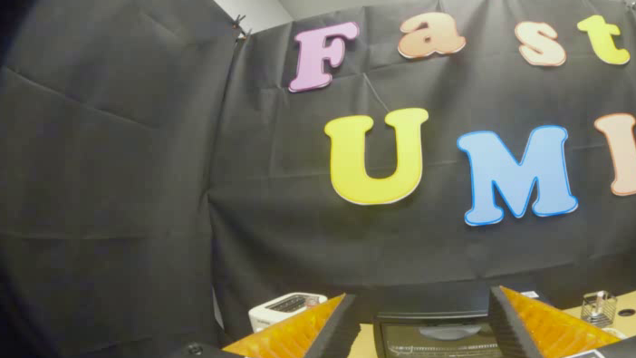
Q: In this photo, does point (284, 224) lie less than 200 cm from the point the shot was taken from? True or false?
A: true
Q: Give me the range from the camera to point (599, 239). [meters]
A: Depth: 0.558 m.
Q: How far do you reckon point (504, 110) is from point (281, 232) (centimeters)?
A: About 90.8 cm apart.
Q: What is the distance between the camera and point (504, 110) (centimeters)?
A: Close to 78.5 cm.
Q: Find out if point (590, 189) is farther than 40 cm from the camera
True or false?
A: true
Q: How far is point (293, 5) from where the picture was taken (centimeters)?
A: The depth is 231.5 cm.
